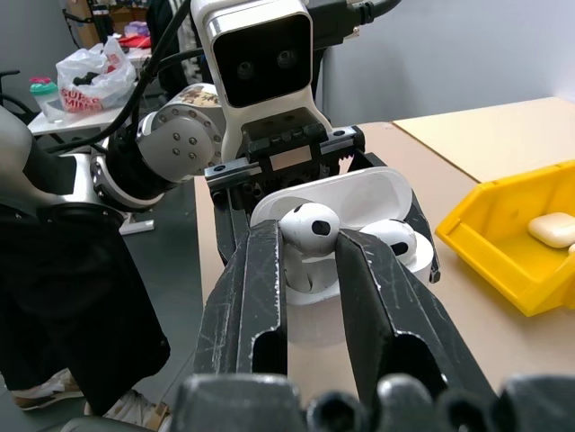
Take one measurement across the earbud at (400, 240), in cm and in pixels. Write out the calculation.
True size ~ 1.4 cm
Endpoints: (376, 221), (415, 251)
Size in pixels = sqrt((415 - 376)**2 + (251 - 221)**2) = 49 px
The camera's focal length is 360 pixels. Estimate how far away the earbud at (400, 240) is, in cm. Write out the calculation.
Depth = focal length * true size / size in pixels = 360 * 1.4 / 49 = 10.3 cm
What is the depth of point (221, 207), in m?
0.150
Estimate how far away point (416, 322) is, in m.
0.061
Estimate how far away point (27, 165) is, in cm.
24.9
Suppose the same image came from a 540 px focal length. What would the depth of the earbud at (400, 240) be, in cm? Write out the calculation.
Depth = focal length * true size / size in pixels = 540 * 1.4 / 49 = 15.4 cm
